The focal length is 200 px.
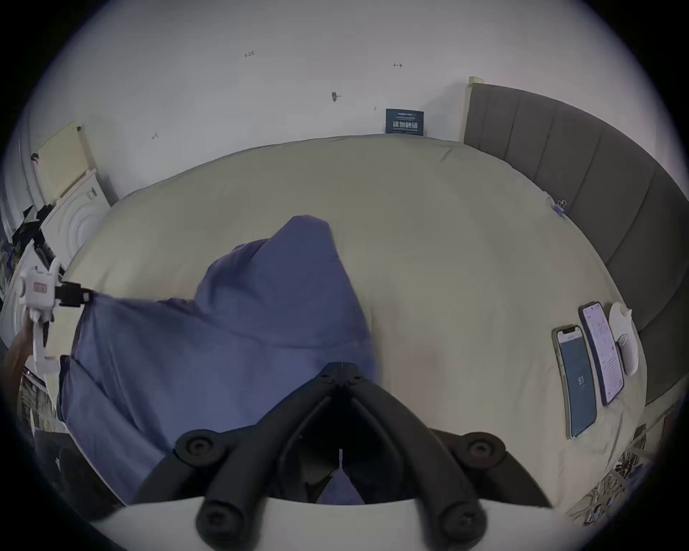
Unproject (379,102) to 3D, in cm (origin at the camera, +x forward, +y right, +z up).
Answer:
(65.1, 14.8, 73.3)

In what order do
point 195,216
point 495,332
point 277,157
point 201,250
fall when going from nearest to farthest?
point 495,332 < point 201,250 < point 195,216 < point 277,157

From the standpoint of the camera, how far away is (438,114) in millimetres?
663

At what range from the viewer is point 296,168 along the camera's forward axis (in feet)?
1.560

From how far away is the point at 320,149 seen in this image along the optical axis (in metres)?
0.589

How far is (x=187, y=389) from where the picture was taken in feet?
0.500

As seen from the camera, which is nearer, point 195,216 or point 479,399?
point 479,399

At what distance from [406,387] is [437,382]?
2.9 cm

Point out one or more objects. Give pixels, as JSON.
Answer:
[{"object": "grey headboard", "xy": [596, 179]}]

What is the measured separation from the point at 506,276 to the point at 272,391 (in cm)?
29.6

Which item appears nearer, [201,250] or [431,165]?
[201,250]

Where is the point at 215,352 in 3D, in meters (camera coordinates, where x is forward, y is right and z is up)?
(0.173, -0.132, -0.078)

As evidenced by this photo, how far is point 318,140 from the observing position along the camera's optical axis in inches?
27.71

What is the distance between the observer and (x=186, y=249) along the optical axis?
29.4cm

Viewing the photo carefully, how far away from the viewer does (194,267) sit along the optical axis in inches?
10.32

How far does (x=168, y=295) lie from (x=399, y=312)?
319 millimetres

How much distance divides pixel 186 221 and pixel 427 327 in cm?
50.4

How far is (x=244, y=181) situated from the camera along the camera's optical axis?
0.460 m
